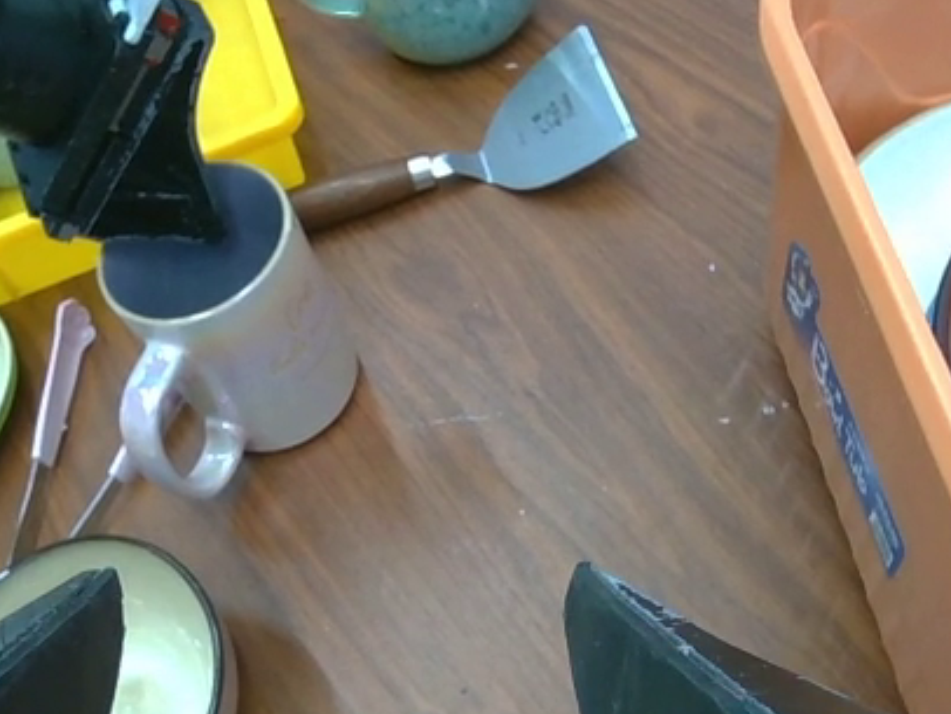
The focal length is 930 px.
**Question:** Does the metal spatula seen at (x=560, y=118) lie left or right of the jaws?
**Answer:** Easy: right.

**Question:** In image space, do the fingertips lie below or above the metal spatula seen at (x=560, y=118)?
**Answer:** In the picture, the fingertips are below the metal spatula seen at (x=560, y=118).

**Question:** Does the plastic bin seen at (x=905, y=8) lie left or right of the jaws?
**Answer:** Easy: right.

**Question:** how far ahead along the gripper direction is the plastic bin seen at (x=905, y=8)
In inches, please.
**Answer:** Approximately 10.6 inches.

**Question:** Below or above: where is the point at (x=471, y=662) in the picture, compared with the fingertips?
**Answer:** In the picture, the point at (x=471, y=662) is below the fingertips.

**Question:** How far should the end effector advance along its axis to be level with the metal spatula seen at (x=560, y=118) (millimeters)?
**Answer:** It's 373 millimeters.

